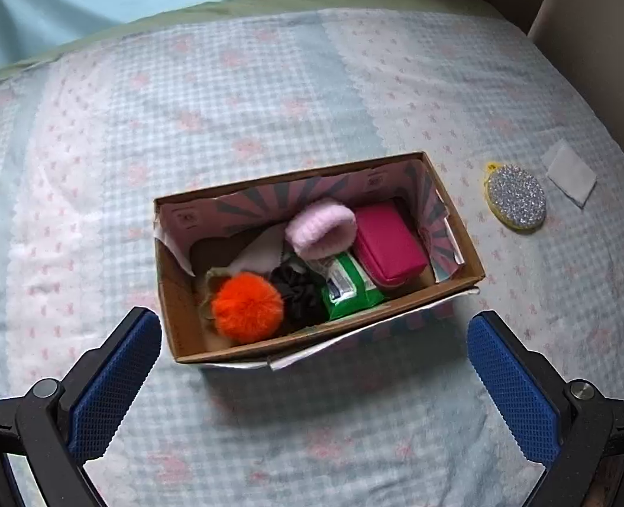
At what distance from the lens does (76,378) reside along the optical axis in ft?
0.242

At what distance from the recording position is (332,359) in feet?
1.328

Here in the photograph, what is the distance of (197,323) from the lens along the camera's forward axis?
386 millimetres

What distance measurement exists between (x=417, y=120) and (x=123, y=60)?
0.559 meters

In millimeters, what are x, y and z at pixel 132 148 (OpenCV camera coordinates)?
(-277, -153, 493)

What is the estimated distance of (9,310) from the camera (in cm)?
38.5

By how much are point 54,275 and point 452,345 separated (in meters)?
0.530

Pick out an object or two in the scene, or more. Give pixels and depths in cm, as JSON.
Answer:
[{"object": "green wipes pack", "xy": [348, 287], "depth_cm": 40.1}, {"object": "black scrunchie", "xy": [298, 295], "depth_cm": 38.8}, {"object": "cardboard box", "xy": [178, 319], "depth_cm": 33.5}, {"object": "light blue checked blanket", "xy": [315, 467], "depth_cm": 35.4}, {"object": "orange pompom", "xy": [248, 306], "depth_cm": 35.3}, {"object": "round glitter sponge", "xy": [517, 197], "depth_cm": 48.0}]

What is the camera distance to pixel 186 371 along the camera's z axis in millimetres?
387

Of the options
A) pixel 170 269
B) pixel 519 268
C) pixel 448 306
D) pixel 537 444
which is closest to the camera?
pixel 537 444

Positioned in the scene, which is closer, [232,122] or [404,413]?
[404,413]

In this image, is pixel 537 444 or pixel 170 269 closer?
pixel 537 444

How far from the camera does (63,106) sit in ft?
1.705

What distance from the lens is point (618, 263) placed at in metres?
0.456

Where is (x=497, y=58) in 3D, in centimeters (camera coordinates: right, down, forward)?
(39.7, -40.0, 61.9)

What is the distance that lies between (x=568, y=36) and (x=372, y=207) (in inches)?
33.94

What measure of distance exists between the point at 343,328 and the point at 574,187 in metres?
0.495

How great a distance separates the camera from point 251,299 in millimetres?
356
